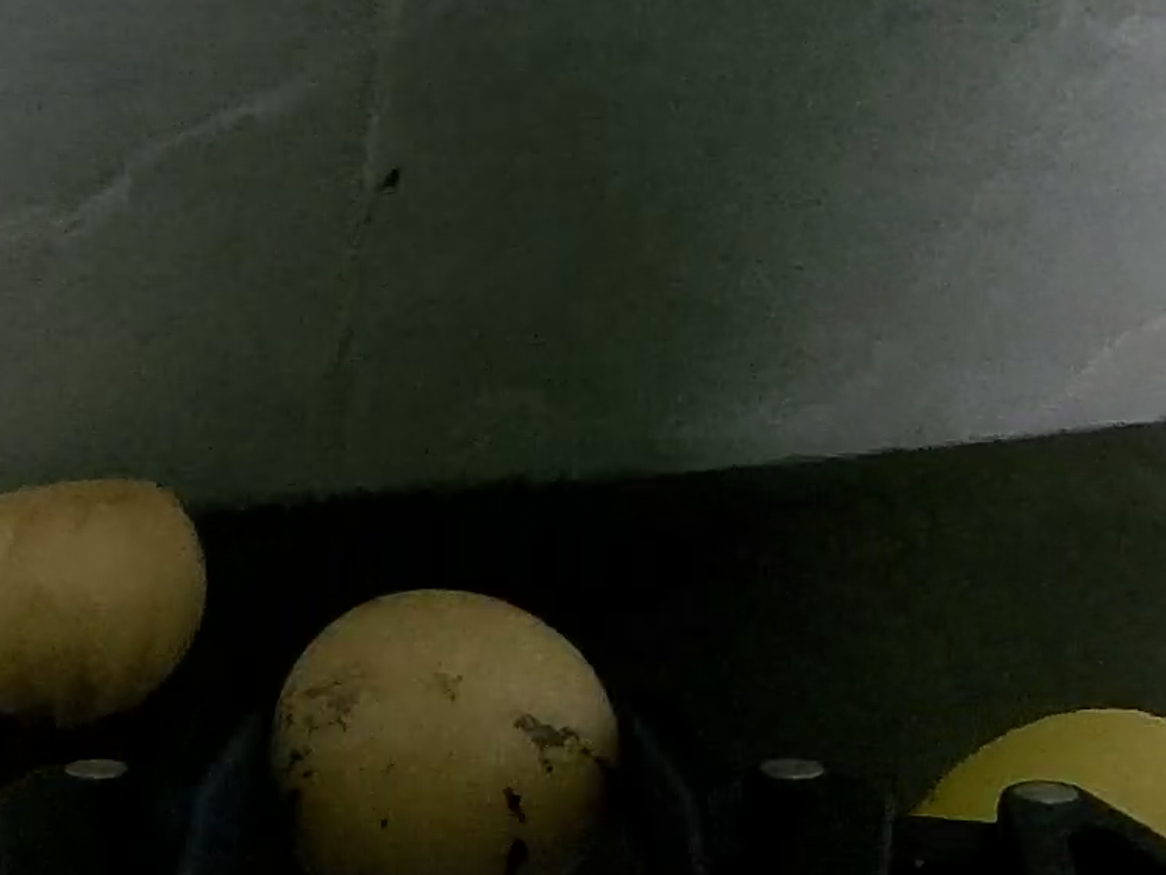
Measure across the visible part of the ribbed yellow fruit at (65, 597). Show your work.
True size ≈ 3.9 cm
Opposite edges: (58, 483), (74, 727)
Size in pixels = √((74 - 58)² + (727 - 483)²) = 245 px
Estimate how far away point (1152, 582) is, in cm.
24.6
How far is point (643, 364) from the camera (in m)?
0.227
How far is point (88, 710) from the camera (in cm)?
17.3
